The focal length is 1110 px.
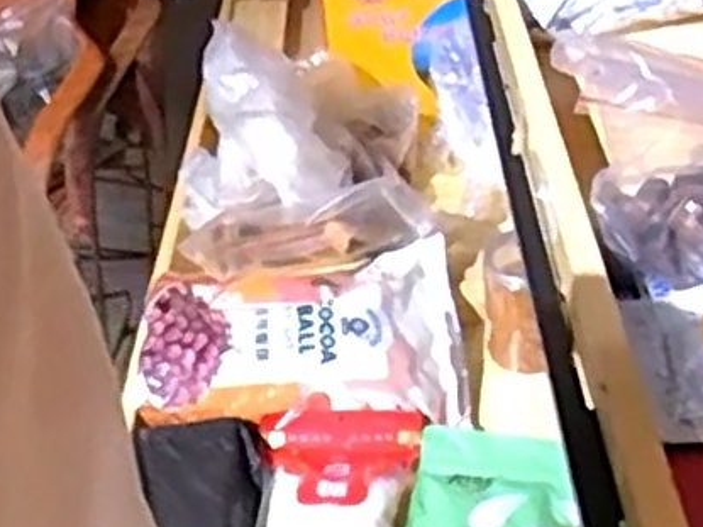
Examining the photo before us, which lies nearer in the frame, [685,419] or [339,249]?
[685,419]

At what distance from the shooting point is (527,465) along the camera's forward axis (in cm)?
99.5

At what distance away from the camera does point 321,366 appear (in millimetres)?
1051

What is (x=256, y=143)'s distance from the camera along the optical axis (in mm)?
1210

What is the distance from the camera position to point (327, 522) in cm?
94.5

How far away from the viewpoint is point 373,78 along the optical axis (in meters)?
1.469

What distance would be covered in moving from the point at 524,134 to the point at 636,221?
14.6 cm

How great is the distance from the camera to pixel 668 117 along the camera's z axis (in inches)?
21.03

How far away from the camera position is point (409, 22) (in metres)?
1.419

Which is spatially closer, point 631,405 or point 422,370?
point 631,405

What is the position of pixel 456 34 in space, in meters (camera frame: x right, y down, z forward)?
(0.132, -0.287, 1.379)

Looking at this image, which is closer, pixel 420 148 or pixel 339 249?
pixel 339 249

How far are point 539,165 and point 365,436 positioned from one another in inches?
17.75

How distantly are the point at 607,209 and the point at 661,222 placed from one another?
0.030 meters

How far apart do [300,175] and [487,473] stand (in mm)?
399

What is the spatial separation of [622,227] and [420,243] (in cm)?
59.0

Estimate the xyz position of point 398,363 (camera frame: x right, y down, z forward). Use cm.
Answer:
(4.7, 9.5, 106.8)

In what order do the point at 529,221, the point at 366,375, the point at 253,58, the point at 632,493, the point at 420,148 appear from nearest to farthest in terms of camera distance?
the point at 632,493 → the point at 529,221 → the point at 366,375 → the point at 253,58 → the point at 420,148

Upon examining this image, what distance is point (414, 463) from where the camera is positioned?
1.013 metres

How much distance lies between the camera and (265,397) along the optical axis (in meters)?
1.053

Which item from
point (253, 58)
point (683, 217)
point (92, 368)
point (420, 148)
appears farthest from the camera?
point (420, 148)

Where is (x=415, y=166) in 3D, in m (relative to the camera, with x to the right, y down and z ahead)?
(0.086, -0.128, 1.463)

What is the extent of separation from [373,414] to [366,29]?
609 mm
